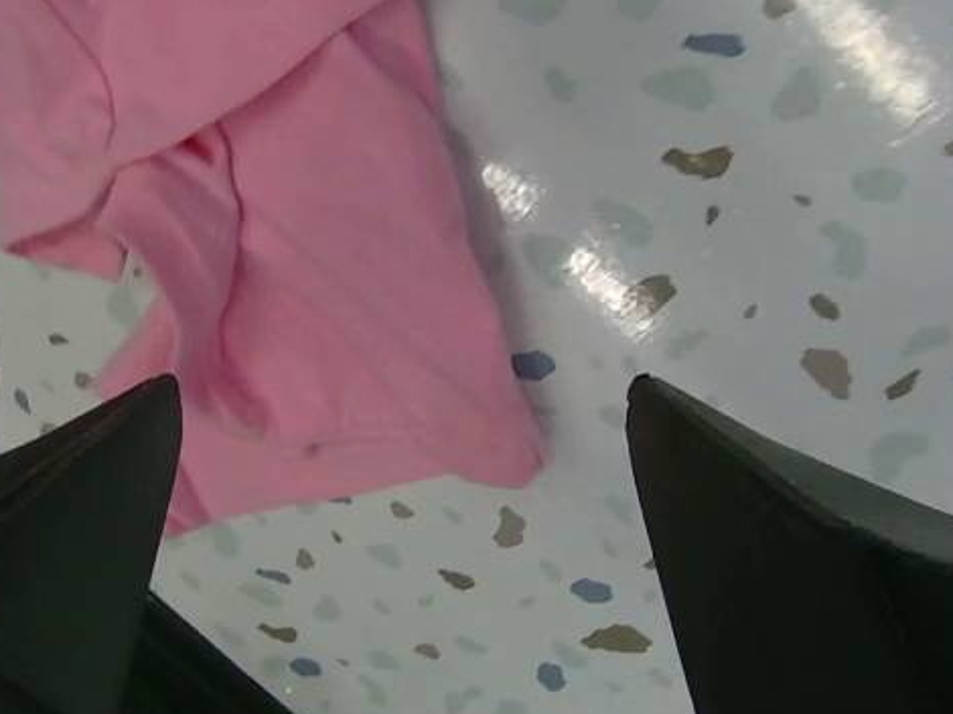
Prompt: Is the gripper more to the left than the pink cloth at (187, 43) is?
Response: Nope

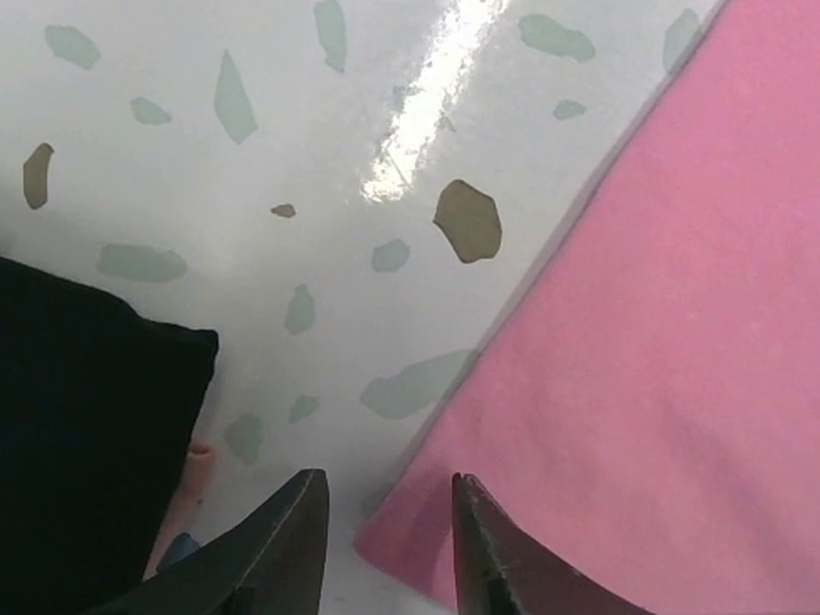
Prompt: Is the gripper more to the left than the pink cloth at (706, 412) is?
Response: Yep

